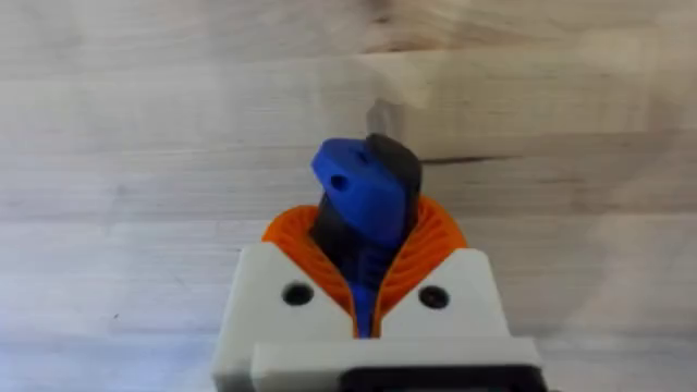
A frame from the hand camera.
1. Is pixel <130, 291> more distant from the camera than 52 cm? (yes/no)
No.
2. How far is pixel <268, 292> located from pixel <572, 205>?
Roughly 18.0 cm.
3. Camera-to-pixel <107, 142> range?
Looks like 24.2 cm.
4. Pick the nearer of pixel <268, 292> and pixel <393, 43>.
It looks like pixel <268, 292> is nearer.
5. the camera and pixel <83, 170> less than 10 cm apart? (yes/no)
No.
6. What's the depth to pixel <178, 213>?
Somewhere near 25.3 cm.
